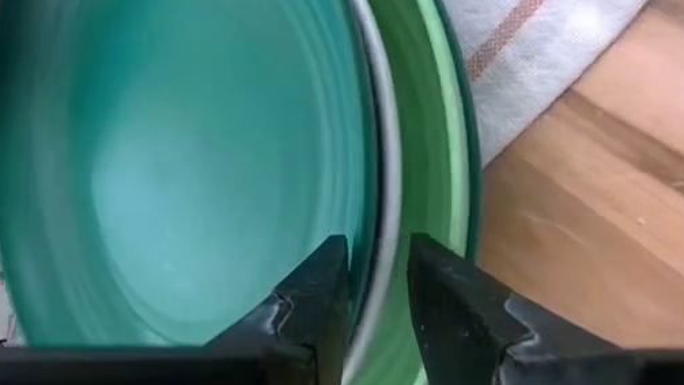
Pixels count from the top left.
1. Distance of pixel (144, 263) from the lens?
7.6 in
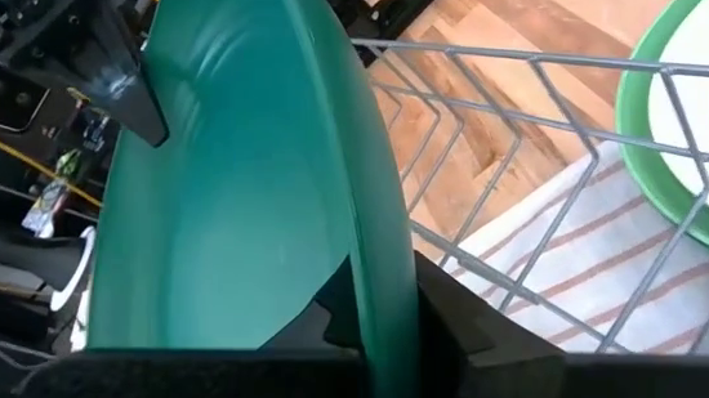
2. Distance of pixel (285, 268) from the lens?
6.7 in
